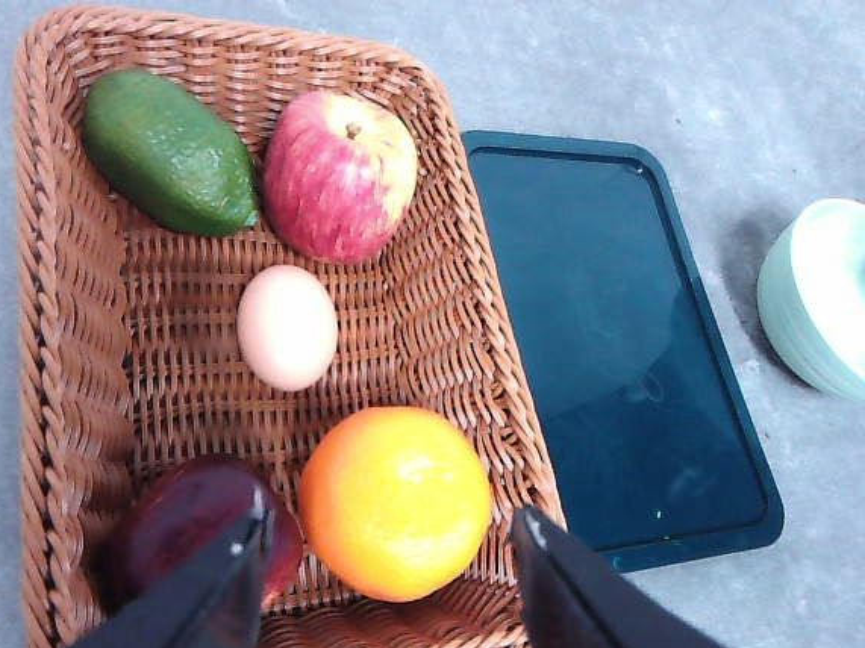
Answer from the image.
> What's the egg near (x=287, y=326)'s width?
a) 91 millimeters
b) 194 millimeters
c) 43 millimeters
c
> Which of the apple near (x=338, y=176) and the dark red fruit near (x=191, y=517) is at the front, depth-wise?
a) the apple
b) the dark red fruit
b
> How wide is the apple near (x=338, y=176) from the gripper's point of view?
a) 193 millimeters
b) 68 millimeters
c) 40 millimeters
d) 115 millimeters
b
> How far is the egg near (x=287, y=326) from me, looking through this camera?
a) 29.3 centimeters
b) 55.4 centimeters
a
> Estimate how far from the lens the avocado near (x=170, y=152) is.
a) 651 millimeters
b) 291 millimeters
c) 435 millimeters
b
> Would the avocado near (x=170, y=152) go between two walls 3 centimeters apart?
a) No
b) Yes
a
